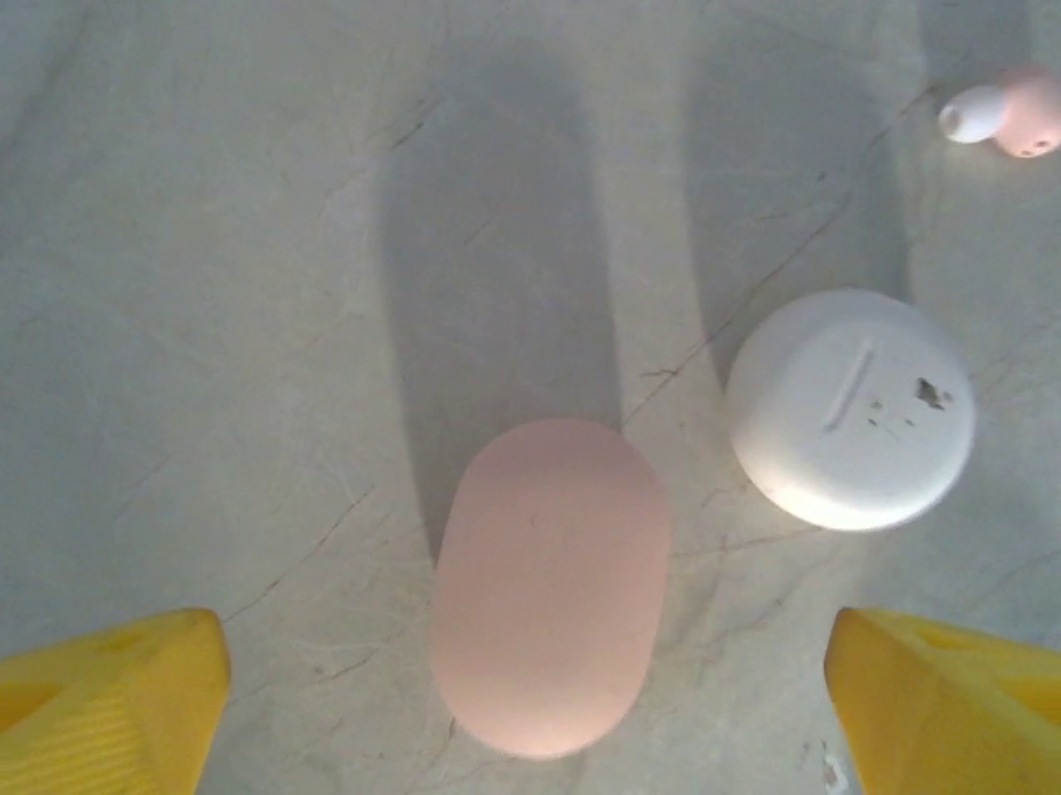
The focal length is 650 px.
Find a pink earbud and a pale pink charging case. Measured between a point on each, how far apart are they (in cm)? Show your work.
Pink earbud: pixel (1015, 111), depth ≈ 14.5 cm
Pale pink charging case: pixel (547, 608), depth ≈ 11.2 cm
Offset in the image plane ≈ 14.7 cm
Depth offset = 14.5 − 11.2 = 3.3 cm
Distance = √(offset in the image plane² + depth offset²) = √(14.7² + 3.3²) = 15.1 cm
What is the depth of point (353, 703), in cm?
13.3
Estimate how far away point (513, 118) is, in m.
0.148
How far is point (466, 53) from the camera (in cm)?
14.9
